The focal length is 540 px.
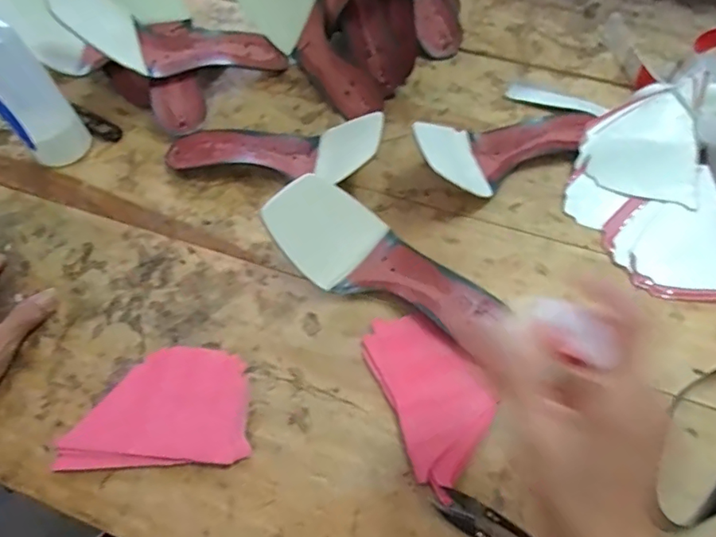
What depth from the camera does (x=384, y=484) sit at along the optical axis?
1.297ft

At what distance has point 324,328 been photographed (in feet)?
1.538

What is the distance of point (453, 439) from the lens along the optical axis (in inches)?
15.66

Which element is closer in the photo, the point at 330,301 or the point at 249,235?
the point at 330,301

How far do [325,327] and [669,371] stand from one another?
0.949 ft

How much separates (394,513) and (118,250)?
1.140ft

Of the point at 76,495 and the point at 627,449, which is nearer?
the point at 627,449

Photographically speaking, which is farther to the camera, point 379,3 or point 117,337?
point 379,3

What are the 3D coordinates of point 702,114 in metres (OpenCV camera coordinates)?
(0.344, -0.153, 0.506)

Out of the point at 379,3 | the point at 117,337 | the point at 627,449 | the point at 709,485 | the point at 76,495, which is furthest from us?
the point at 379,3

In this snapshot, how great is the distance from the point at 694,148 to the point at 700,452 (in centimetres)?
29.5

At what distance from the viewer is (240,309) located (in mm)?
484

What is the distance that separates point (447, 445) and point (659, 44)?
0.585 metres

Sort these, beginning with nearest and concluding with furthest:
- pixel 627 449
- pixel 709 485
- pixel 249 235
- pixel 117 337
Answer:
pixel 627 449
pixel 709 485
pixel 117 337
pixel 249 235

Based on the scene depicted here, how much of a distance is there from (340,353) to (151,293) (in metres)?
0.183

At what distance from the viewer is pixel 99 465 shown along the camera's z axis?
0.416 meters

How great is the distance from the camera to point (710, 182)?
1.633 ft

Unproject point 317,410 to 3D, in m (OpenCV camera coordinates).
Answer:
(-0.031, 0.113, 0.431)

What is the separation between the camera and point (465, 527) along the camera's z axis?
0.374m

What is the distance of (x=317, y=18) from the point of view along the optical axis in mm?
630

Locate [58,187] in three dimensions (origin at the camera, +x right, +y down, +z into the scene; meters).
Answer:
(-0.302, -0.083, 0.576)

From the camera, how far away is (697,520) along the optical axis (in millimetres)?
358

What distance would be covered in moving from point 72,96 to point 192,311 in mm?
337
